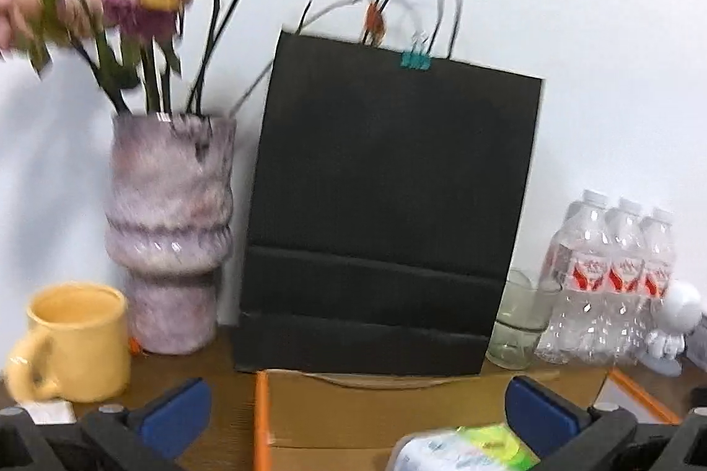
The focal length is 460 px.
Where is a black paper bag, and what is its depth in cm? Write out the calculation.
Position in the image: (390, 176)
Edges: (252, 198), (513, 243)
Apparent span = sqrt((513 - 252)^2 + (243 - 198)^2) = 265 px
Actual span ≈ 24.7 cm
Depth = focal length * actual span / apparent span = 460 * 24.7 / 265 = 42.9 cm
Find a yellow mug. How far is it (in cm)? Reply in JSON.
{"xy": [74, 356], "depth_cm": 32.2}
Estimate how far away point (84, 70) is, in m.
0.448
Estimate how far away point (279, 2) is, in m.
0.446
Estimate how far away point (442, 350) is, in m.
0.457
